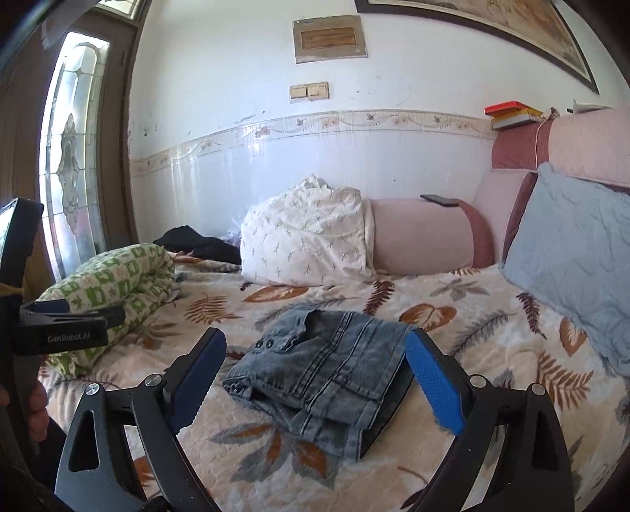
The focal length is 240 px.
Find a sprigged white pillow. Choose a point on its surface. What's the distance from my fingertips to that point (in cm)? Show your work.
Where the fingertips would meet: at (314, 328), depth ~ 12.9 cm
Sprigged white pillow: at (311, 235), depth ~ 65.4 cm
Ahead = object depth - fingertip depth = 65.4 - 12.9 = 52.5 cm
Right of the fingertips ~ -0.3 cm
Down from the fingertips ~ -10.7 cm
Total distance = sqrt(ahead**2 + right**2 + down**2) = sqrt(52.5**2 + (-0.3)**2 + (-10.7)**2) = 53.6 cm
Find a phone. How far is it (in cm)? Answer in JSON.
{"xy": [432, 198], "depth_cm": 82.7}
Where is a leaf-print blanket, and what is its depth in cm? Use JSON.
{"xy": [480, 319], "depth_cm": 39.6}
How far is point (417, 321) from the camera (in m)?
0.44
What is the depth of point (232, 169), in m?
1.03
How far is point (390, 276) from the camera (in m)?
0.69
